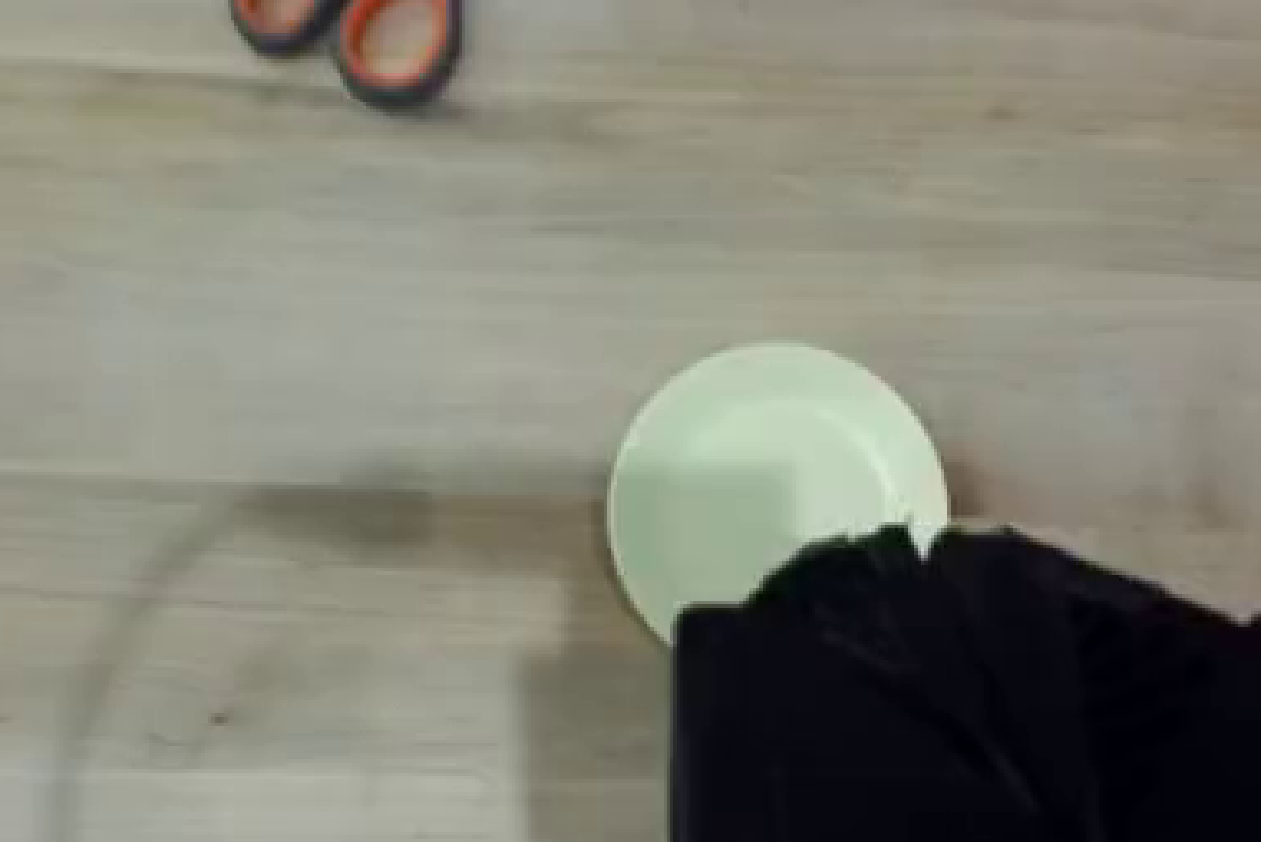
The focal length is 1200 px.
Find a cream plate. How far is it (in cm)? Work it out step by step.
Position in the image: (780, 483)
Edge pixels: (606, 532), (917, 412)
Span in pixels = sqrt((917 - 606)^2 + (532 - 412)^2) = 333 px
Physical span ≈ 11.4 cm
Distance from the camera = focal length * physical span / span in pixels = 1200 * 11.4 / 333 = 41.1 cm
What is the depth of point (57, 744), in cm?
37.4
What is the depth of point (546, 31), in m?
0.42
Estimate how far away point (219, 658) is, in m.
0.38
